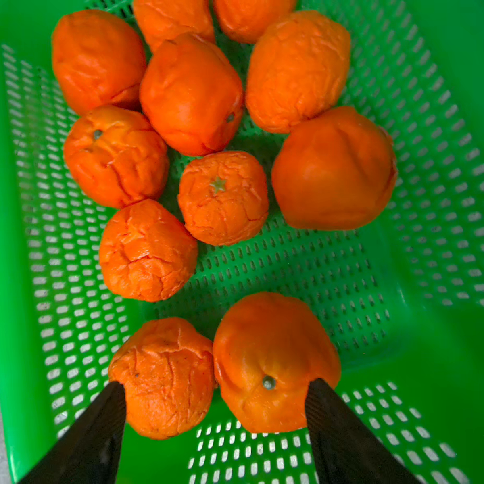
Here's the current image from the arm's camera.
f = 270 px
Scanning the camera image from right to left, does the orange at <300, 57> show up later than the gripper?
No
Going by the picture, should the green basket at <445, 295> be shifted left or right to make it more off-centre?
Right
